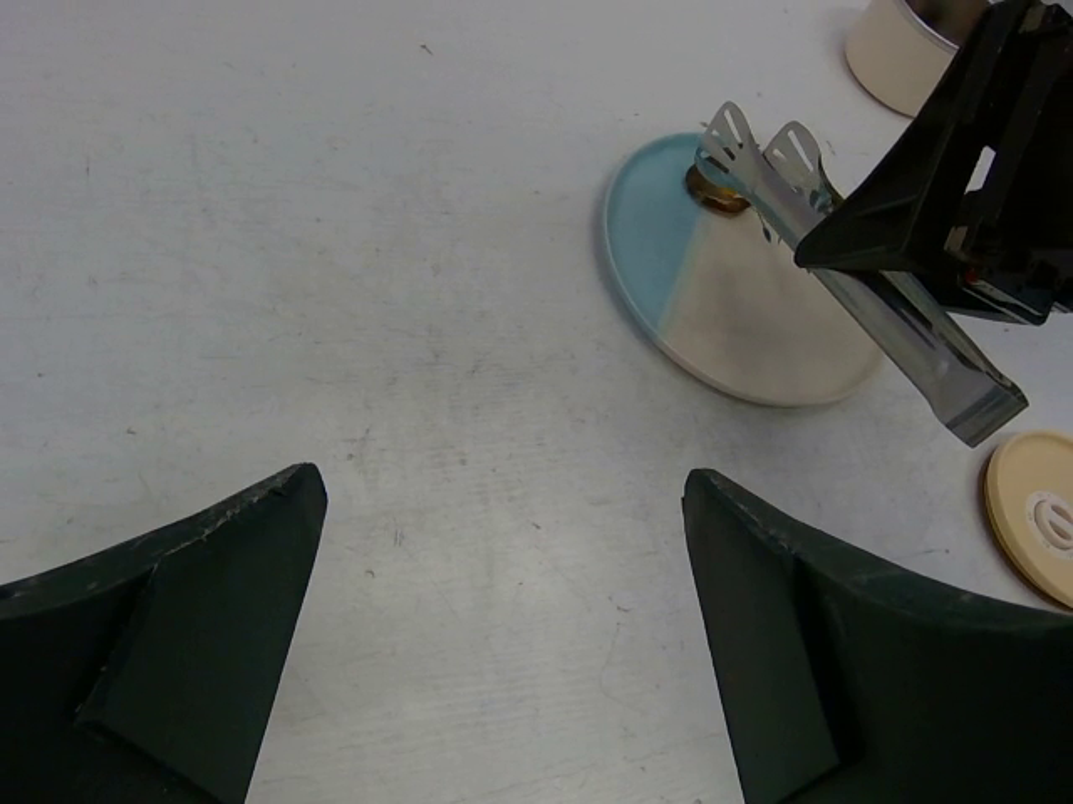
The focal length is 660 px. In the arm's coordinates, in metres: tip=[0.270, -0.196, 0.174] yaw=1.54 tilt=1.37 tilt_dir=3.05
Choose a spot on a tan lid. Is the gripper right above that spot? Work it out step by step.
Tan lid: at (1030, 469)
Spot straight below the gripper: (403, 610)
Offset right in the picture ≈ 0.380 m
Offset up in the picture ≈ 0.104 m
Picture right, in the arm's axes = (cos(yaw), sin(yaw)) = (cos(1.54), sin(1.54)) = (0.031, 1.000)
Picture up, in the arm's axes = (-sin(yaw), cos(yaw)) = (-1.000, 0.031)
Move = offset right × picture right + offset up × picture up = 0.380 × (0.031, 1.000) + 0.104 × (-1.000, 0.031) = (-0.092, 0.383) m
Goal = tip + move = (0.270, -0.196) + (-0.092, 0.383) = (0.178, 0.187) m
Length of the move = √((-0.092)² + 0.383²) = 0.394 m
Lined up (within 0.02 m)? 0.394 ≥ 0.02, so no
